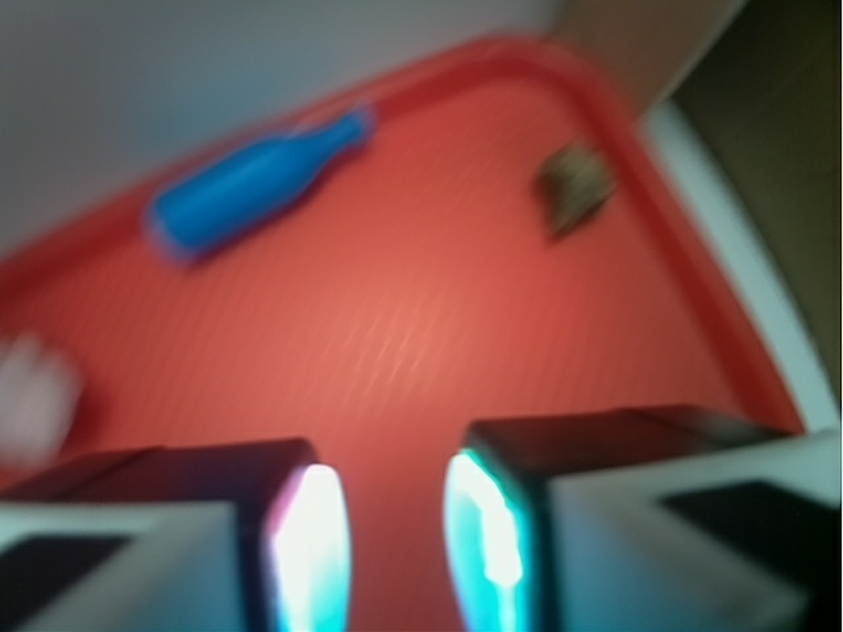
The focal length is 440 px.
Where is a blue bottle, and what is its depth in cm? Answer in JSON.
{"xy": [200, 213], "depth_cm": 19.2}
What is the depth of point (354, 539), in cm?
18.8
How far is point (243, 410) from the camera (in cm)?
20.0
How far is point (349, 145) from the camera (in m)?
0.215
